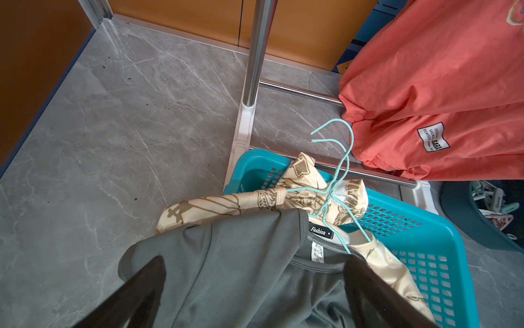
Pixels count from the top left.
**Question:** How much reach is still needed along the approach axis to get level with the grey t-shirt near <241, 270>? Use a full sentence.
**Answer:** To be level with the grey t-shirt near <241, 270>, the gripper must still advance 6.5 centimeters.

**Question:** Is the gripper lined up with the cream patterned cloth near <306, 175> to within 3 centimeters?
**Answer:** No.

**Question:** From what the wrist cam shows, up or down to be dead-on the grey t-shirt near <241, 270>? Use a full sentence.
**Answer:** Going by the hand-eye camera, the hand must shift toward the grey t-shirt near <241, 270> down.

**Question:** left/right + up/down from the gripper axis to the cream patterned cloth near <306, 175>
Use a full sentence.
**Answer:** The in-plane displacement from the gripper axis to the cream patterned cloth near <306, 175> amounts to 6.7 centimeters to the right and 4.0 centimeters down.

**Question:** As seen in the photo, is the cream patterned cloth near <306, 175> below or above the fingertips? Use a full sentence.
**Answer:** The cream patterned cloth near <306, 175> appears above the fingertips in the photo.

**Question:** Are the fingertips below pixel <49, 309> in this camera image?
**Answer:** No.

